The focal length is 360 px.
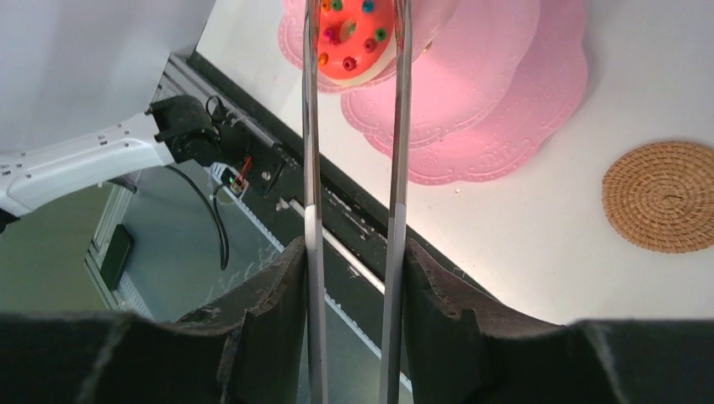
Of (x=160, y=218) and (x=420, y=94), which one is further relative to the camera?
(x=160, y=218)

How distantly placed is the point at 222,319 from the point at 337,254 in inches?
17.31

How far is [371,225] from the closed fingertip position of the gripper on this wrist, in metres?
0.338

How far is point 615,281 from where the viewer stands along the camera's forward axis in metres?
0.342

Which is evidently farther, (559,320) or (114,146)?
(114,146)

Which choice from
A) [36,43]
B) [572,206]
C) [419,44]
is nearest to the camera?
[419,44]

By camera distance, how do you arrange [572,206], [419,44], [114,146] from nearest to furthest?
1. [419,44]
2. [572,206]
3. [114,146]

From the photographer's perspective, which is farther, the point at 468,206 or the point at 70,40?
the point at 70,40

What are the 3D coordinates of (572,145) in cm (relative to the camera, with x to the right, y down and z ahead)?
(21.5, -5.8, 36.5)

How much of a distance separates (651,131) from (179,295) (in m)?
0.759

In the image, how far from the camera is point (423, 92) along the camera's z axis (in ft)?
1.109

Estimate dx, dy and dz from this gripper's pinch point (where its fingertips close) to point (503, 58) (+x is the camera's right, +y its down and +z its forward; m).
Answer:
(0.116, -0.132, 0.140)

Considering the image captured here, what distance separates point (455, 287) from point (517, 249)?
33.0 centimetres

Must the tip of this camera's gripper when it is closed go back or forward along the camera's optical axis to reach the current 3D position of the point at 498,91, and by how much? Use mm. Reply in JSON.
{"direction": "forward", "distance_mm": 137}

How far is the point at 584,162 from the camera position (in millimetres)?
358

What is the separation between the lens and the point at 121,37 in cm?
67.4

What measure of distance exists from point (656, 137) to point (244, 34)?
1.996 feet

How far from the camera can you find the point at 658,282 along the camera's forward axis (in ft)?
1.065

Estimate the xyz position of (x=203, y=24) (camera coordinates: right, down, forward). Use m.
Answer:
(-0.304, -0.344, 0.699)

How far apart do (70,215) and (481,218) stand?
3.330 feet

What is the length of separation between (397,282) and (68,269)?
3.818 ft

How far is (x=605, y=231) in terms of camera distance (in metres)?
0.347

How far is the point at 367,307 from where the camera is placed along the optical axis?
0.478 m

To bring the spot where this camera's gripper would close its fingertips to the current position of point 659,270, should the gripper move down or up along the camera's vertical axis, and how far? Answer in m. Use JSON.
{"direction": "down", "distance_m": 0.045}

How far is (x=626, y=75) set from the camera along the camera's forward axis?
34.2 cm

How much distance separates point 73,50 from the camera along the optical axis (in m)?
0.635

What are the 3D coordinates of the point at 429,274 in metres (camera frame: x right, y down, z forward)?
(0.019, 0.020, 0.101)
